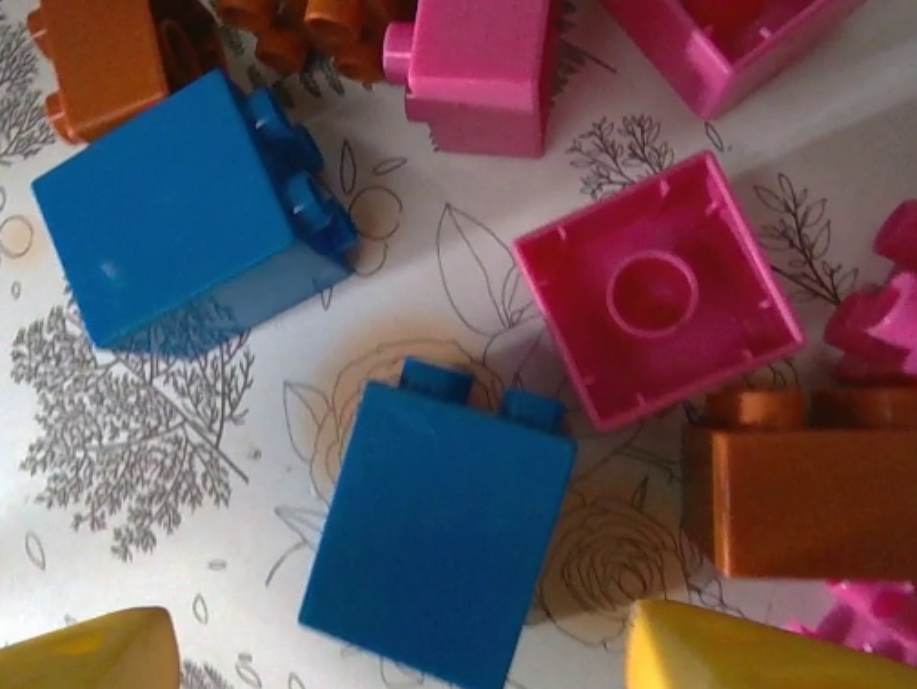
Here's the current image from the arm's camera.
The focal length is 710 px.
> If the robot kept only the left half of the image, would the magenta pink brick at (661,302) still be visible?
no
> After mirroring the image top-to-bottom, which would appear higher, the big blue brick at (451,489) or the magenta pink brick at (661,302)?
the big blue brick
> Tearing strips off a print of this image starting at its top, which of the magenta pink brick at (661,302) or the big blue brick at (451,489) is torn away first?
the magenta pink brick
